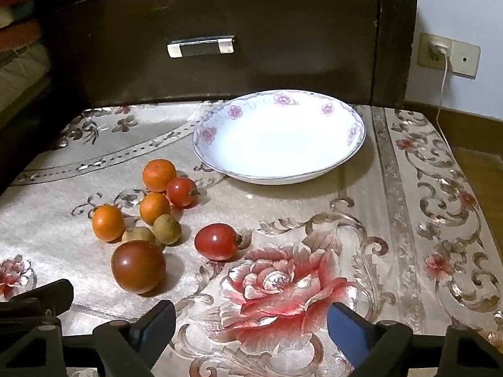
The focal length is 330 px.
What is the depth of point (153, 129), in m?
0.422
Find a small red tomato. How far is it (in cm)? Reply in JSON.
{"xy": [181, 191], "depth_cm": 29.8}
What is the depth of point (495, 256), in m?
0.228
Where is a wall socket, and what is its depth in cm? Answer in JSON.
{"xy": [448, 54], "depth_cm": 61.9}
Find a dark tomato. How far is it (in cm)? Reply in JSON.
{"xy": [138, 266], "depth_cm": 22.7}
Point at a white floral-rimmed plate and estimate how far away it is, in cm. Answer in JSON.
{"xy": [356, 129], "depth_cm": 31.8}
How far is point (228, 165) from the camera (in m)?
0.331
